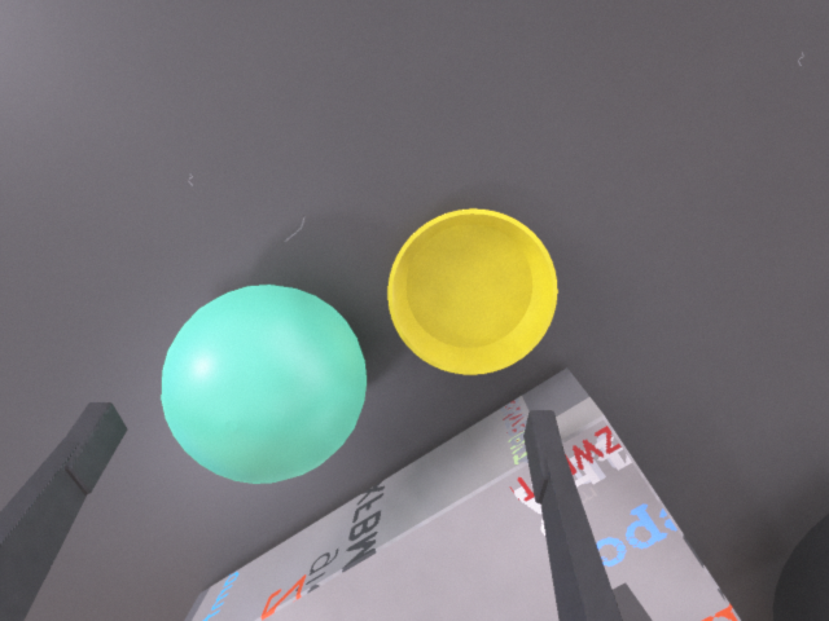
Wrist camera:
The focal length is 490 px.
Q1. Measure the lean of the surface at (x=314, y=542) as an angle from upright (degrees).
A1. 0

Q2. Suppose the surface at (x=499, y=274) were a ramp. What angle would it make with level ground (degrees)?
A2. 0

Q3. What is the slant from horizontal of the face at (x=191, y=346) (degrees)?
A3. 49

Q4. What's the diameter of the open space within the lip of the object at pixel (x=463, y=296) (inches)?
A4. 2

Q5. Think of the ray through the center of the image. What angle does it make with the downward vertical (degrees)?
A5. 14

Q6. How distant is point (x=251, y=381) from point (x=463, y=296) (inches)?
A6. 3

